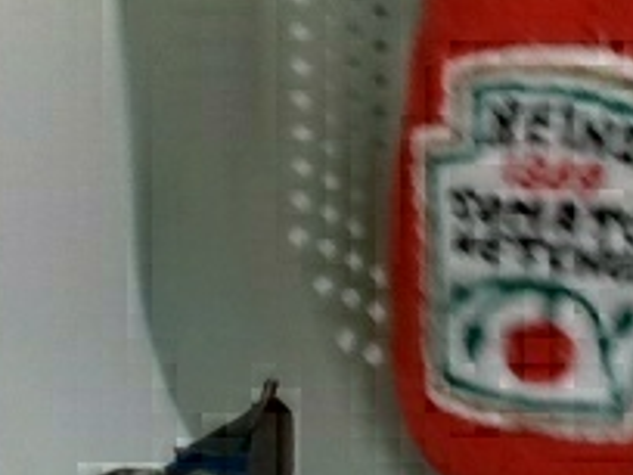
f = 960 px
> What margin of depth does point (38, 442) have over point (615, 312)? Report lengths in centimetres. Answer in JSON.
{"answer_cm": 3.5}
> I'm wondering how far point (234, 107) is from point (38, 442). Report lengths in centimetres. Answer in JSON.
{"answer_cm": 9.2}
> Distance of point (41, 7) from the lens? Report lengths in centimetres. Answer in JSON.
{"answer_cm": 22.1}
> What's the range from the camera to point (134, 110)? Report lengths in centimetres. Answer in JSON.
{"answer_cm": 22.1}
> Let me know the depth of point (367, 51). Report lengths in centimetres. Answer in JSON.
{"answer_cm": 21.2}
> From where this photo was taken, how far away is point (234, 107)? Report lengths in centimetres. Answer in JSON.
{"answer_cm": 21.7}
